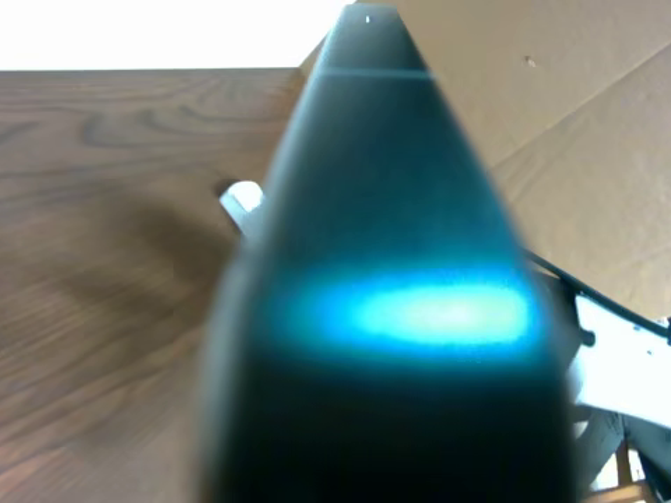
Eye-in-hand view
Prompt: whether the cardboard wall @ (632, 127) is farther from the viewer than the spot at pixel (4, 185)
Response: yes

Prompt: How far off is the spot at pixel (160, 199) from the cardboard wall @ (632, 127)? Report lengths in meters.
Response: about 0.734 meters

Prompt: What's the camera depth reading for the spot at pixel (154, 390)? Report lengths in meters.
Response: about 0.423 meters

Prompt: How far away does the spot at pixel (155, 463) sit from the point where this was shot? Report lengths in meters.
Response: about 0.392 meters

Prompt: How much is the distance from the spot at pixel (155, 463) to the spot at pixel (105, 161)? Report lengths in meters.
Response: about 0.323 meters

